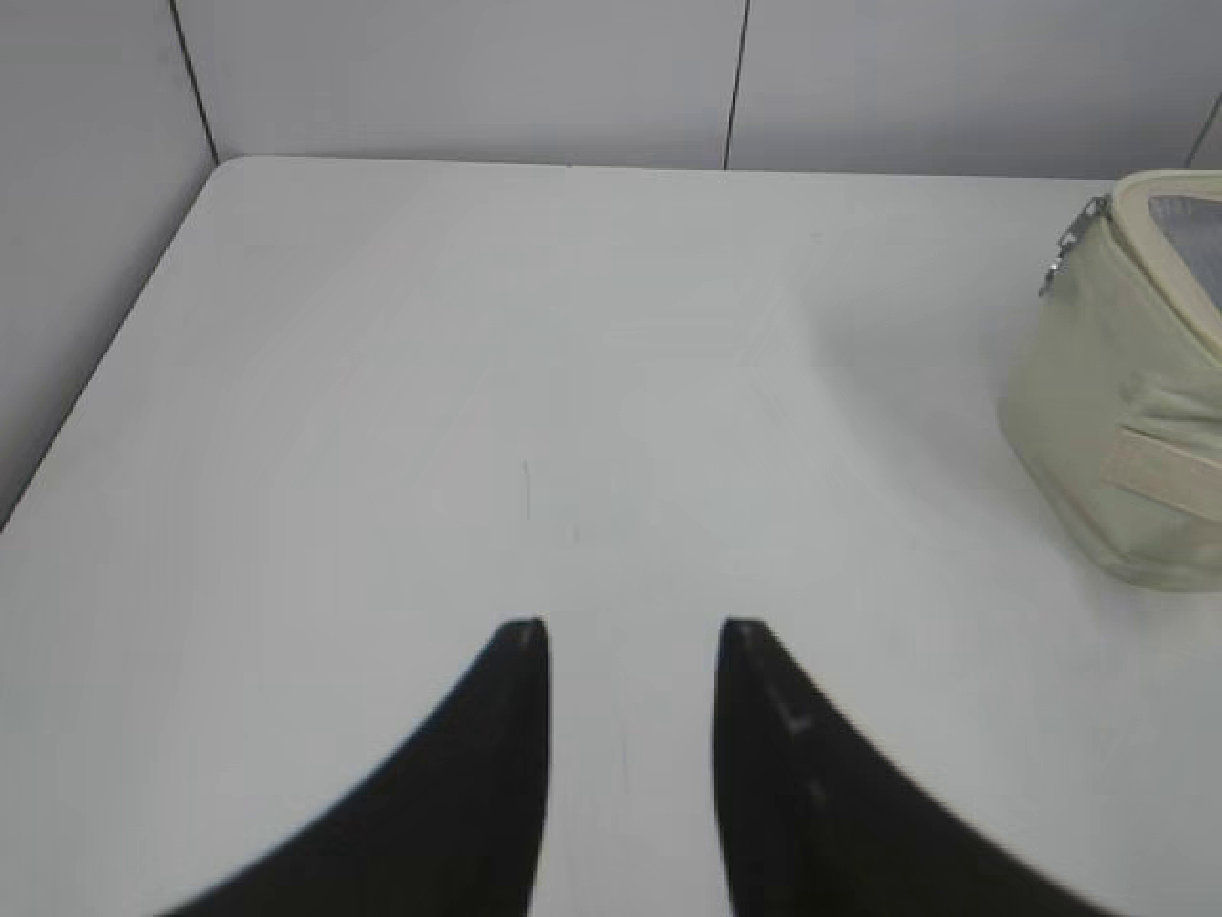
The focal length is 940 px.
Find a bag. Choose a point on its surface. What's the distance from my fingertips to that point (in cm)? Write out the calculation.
Where the fingertips would meet: at (632, 704), depth ≈ 12.0 cm
Bag: at (1100, 469), depth ≈ 41.9 cm
Ahead = object depth − fingertip depth = 41.9 − 12.0 = 29.9 cm
Right of the fingertips ≈ 21.4 cm
Down from the fingertips ≈ -1.7 cm
Straight-line distance = √(ahead² + right² + down²) = √(29.9² + 21.4² + (-1.7)²) = 36.8 cm
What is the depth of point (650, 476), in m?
0.46
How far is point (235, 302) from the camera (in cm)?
55.2
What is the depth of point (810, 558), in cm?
43.2
